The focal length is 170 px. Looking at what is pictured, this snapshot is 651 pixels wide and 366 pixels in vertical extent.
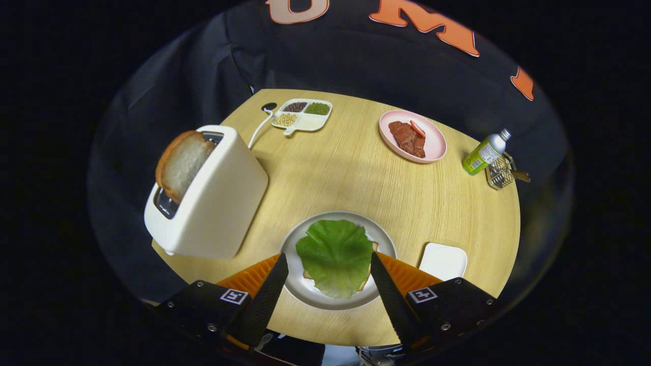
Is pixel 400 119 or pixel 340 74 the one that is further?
pixel 340 74

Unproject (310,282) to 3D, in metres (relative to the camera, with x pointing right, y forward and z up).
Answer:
(-0.034, 0.239, -0.180)

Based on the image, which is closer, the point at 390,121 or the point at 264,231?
the point at 264,231

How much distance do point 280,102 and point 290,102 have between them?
5.5 centimetres

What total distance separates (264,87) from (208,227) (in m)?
0.99

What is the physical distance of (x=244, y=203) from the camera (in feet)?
0.84

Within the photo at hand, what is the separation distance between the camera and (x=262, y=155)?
14.91 inches

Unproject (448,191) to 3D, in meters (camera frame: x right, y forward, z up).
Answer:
(0.285, 0.333, -0.005)

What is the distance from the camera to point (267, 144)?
396 millimetres

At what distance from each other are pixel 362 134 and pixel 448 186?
27.1 centimetres

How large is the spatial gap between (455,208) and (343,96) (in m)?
0.55

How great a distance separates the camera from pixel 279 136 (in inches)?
16.09

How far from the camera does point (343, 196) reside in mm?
328

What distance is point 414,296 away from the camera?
0.06 m

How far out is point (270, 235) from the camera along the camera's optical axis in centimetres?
28.7

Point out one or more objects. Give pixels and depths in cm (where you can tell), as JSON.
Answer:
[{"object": "bottle", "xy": [485, 152]}, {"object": "small white tray", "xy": [443, 261], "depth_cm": 25.1}, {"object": "cord", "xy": [259, 127]}, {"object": "table", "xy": [346, 173], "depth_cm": 35.4}, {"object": "greens", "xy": [335, 254]}, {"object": "pink plate", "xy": [435, 144], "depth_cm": 39.4}]

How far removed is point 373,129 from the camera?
424mm

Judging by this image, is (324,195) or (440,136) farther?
(440,136)
